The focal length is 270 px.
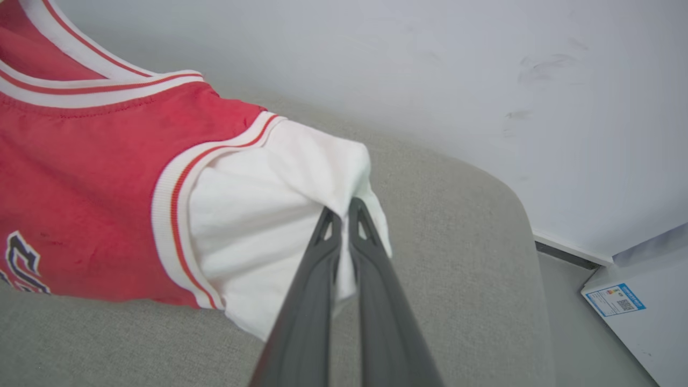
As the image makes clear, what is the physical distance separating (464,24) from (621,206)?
1.926 feet

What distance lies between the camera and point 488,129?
55.7 centimetres

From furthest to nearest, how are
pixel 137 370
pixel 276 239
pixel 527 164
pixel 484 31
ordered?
1. pixel 527 164
2. pixel 484 31
3. pixel 137 370
4. pixel 276 239

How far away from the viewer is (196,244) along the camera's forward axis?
0.129m

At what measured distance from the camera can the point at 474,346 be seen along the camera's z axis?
25.5 cm

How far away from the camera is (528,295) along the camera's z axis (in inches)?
12.20

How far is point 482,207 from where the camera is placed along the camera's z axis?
1.228ft

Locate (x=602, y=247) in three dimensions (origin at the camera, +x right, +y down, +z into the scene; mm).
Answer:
(743, 162, 717)

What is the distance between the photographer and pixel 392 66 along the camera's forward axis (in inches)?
20.47

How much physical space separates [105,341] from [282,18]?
1.837 feet

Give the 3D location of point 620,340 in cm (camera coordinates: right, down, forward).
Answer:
(75.9, 41.0, 66.5)

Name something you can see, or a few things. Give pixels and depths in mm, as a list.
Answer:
- blue label (618, 301): 632 mm

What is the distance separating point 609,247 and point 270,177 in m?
0.998

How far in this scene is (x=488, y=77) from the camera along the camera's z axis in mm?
482

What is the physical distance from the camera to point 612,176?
0.549 metres

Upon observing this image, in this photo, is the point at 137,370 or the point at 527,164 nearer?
the point at 137,370

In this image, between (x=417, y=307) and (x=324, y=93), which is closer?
(x=417, y=307)

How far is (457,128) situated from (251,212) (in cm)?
56.4
